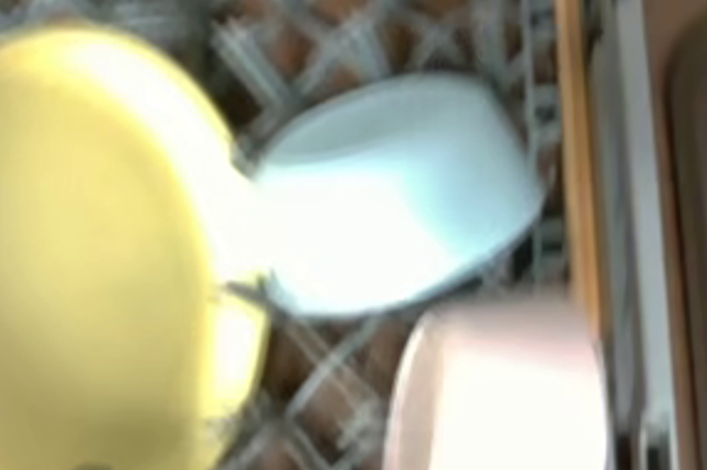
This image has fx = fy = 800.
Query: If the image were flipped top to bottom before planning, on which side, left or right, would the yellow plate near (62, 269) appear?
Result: left
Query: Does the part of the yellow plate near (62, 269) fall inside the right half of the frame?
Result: no
